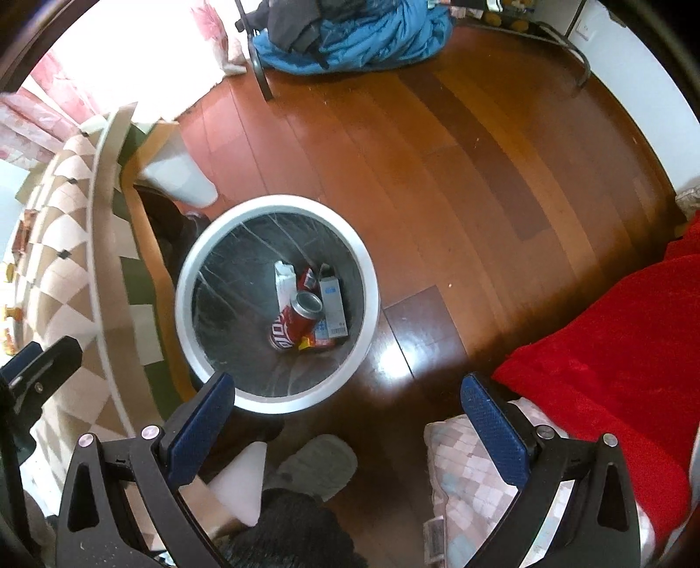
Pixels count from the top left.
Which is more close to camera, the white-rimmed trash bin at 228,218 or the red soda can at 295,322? white-rimmed trash bin
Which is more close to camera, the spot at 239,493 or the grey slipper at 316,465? spot at 239,493
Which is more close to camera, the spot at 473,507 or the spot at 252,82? spot at 473,507
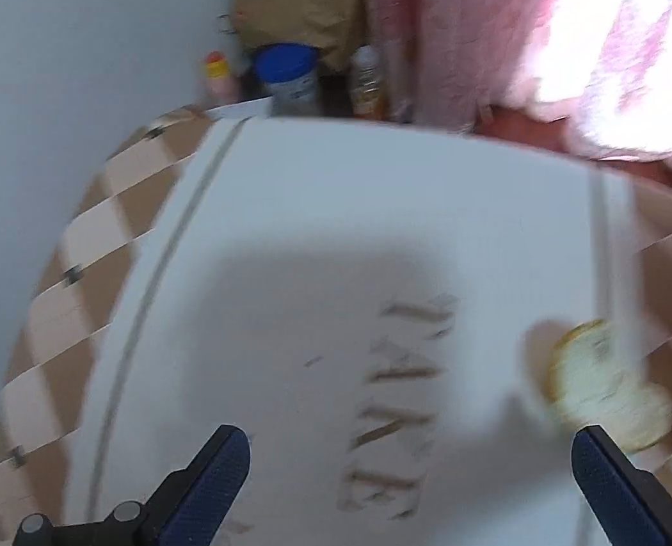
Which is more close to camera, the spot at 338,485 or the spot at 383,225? spot at 338,485
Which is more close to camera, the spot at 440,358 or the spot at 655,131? spot at 440,358
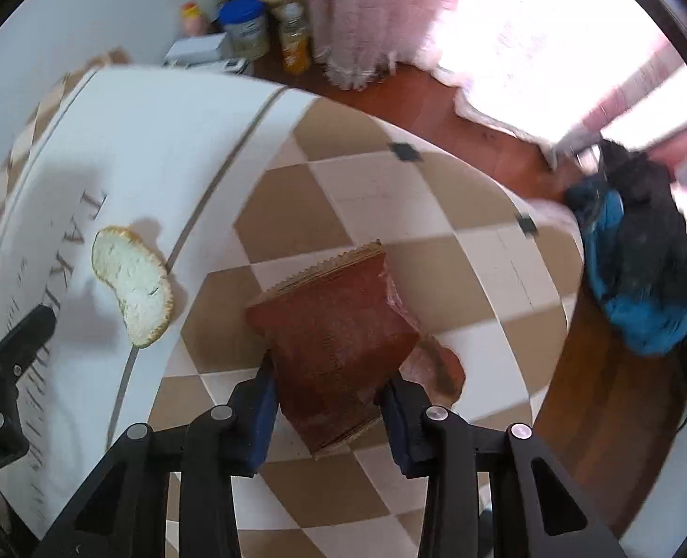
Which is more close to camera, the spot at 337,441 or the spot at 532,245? spot at 337,441
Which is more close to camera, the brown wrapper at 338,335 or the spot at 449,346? brown wrapper at 338,335
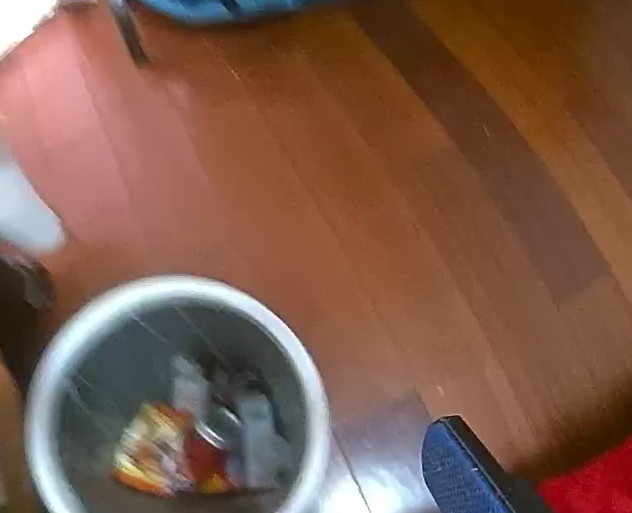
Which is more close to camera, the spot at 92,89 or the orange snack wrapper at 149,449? orange snack wrapper at 149,449
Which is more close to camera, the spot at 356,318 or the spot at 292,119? spot at 356,318
